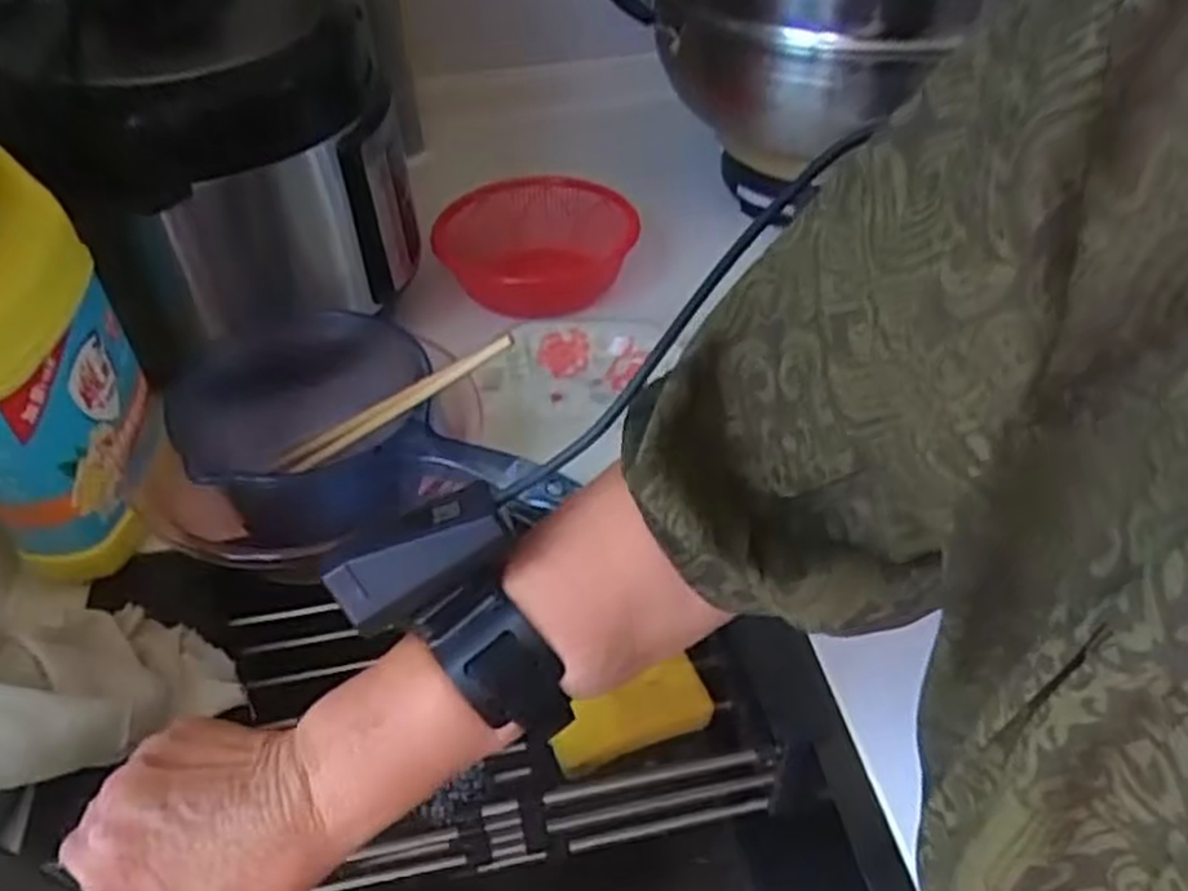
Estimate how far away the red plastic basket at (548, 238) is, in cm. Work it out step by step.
Endpoints: (430, 239), (638, 239)
Physical size ≈ 18.1 cm
Size in the image = 638 - 430 = 208 px
Focal length ≈ 900 px
Depth = focal length · physical size / size in the image = 900 · 18.1 / 208 = 78.3 cm
